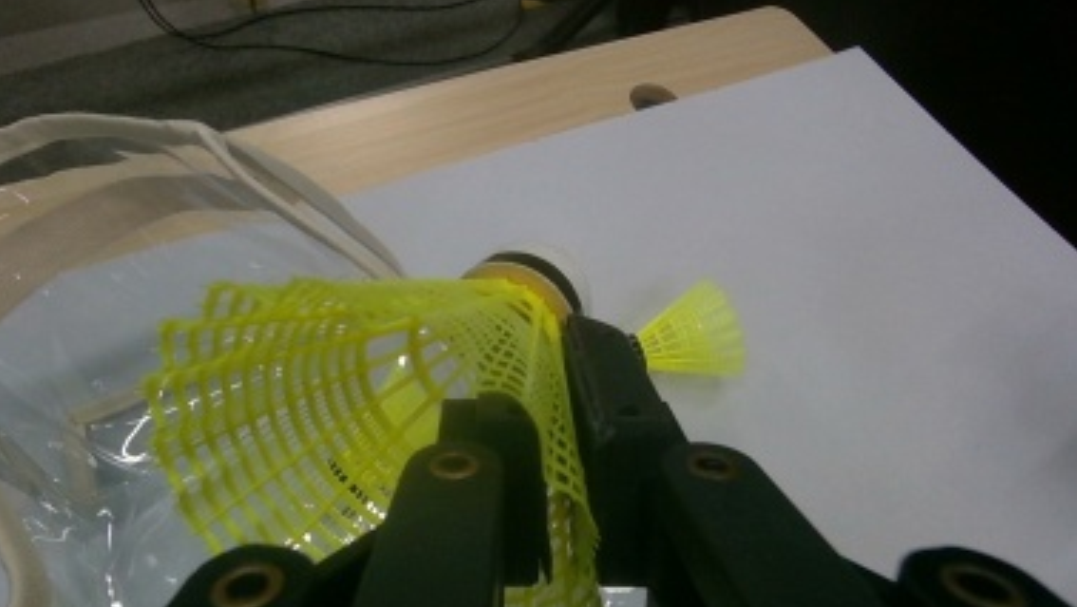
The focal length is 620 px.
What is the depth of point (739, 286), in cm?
45.6
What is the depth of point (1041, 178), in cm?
67.7
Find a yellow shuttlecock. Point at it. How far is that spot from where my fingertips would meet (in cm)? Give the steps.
Where the fingertips would meet: at (541, 371), depth: about 11.4 cm
Yellow shuttlecock: at (690, 340), depth: about 38.0 cm
Forward = object depth - fingertip depth = 38.0 - 11.4 = 26.6 cm
Right of the fingertips: about 11.5 cm
Down from the fingertips: about -0.1 cm
Distance = sqrt(forward^2 + right^2 + down^2) = sqrt(26.6^2 + 11.5^2 + (-0.1)^2) = 29.0 cm
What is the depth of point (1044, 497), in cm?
41.4
